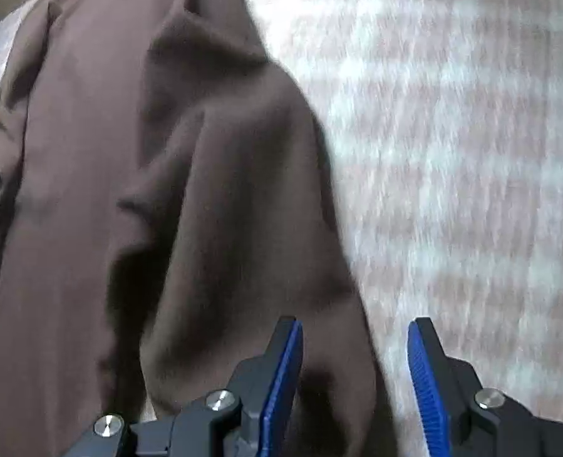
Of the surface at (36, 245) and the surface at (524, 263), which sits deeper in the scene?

The surface at (36, 245).

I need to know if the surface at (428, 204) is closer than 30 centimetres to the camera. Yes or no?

Yes.

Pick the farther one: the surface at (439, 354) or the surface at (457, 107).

The surface at (457, 107).

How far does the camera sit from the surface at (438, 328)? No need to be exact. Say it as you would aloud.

Thirteen centimetres.

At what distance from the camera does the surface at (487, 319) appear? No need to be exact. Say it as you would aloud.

Thirteen centimetres.

